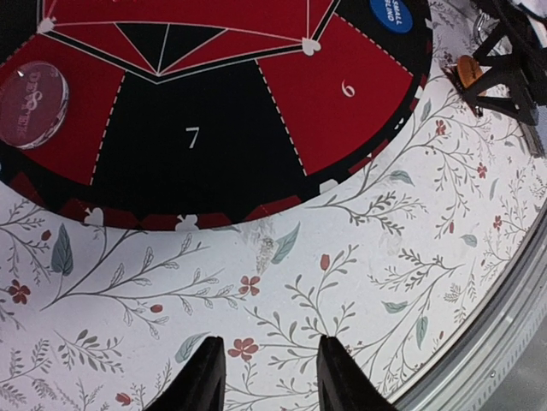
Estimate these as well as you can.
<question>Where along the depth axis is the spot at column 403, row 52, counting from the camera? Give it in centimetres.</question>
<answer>21.9 centimetres</answer>
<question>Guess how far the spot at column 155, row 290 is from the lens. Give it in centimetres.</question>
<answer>16.8 centimetres</answer>
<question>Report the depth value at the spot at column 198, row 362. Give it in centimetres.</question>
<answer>7.3 centimetres</answer>
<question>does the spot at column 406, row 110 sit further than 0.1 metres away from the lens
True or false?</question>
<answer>True</answer>
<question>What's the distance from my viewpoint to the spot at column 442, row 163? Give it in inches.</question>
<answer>9.0 inches</answer>
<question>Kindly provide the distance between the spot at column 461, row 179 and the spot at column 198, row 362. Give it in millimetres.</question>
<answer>267 millimetres</answer>
